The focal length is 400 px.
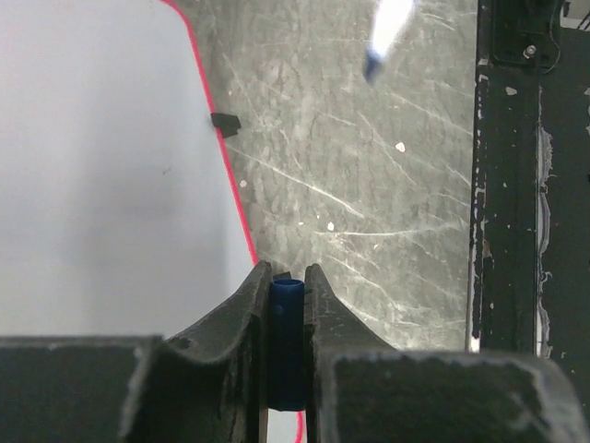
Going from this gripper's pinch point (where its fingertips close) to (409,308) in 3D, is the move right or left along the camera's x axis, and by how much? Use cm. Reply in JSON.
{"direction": "right", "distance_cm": 10.8}

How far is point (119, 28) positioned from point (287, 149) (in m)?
0.17

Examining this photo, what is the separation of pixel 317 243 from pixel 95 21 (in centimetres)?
25.5

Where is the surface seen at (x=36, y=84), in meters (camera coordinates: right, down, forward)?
(-0.162, -0.086, 0.254)

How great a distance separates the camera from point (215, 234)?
32.6 centimetres

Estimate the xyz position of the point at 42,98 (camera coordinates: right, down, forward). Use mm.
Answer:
(-158, -77, 253)

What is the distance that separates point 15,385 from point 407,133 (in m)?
0.40

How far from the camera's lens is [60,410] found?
0.03 metres

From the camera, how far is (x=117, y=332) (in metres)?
0.24

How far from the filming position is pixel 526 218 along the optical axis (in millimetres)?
373

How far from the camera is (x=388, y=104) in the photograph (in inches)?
15.83

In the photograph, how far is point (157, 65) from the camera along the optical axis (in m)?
0.34

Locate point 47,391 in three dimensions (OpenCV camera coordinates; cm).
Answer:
(-2.1, 1.4, 3.3)

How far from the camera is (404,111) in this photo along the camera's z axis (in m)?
0.40

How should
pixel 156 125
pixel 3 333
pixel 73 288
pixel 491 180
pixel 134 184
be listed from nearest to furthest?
pixel 3 333, pixel 73 288, pixel 134 184, pixel 156 125, pixel 491 180

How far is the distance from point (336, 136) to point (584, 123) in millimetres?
250

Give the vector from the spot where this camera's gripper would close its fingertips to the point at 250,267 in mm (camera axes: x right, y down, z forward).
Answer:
(-37, 21, 194)

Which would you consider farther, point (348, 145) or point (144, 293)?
point (348, 145)

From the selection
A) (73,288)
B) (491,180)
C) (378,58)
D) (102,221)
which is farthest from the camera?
(378,58)

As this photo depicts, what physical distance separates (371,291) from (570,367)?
0.19 meters

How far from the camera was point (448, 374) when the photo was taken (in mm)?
33

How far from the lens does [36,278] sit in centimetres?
21.5

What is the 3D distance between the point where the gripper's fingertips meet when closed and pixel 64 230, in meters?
0.16

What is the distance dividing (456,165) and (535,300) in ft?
0.48

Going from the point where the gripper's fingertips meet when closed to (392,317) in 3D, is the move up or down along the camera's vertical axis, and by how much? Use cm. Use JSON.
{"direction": "down", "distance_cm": 7.0}

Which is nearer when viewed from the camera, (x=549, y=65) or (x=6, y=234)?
(x=6, y=234)

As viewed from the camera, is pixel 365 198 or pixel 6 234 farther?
pixel 365 198
